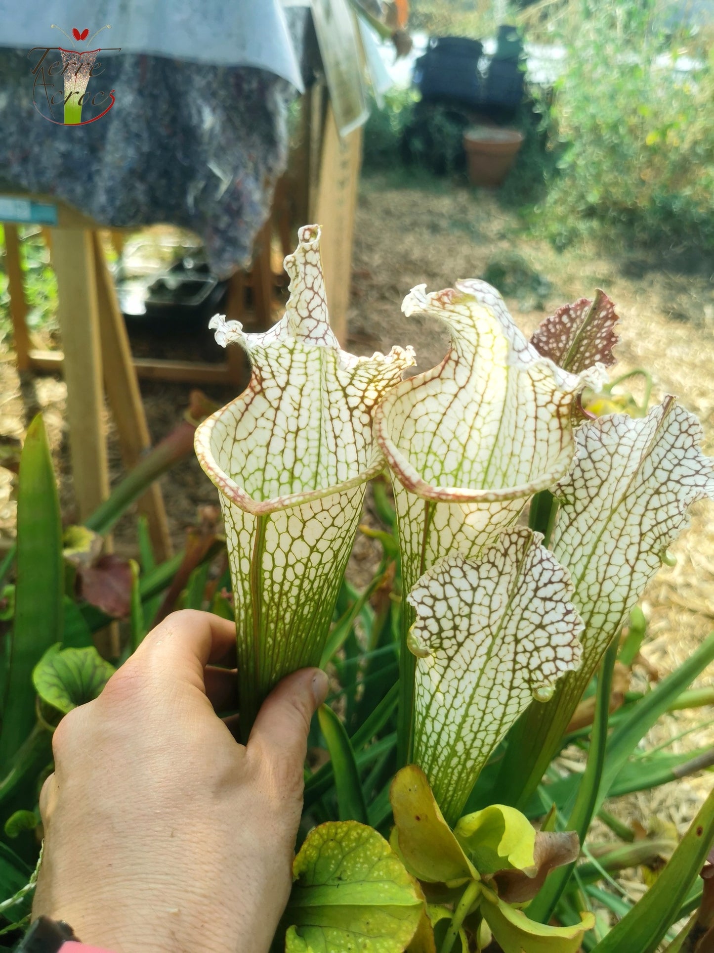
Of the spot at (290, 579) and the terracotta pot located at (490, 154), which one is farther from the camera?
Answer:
That would be the terracotta pot located at (490, 154).
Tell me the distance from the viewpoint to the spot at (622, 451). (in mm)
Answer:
Roughly 510 millimeters from the viewpoint.
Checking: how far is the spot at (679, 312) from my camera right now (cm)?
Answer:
Roughly 273.0 centimeters.
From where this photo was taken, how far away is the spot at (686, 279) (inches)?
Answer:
118.5 inches, roughly.
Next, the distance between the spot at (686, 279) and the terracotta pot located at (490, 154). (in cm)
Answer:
roughly 127.7 centimeters
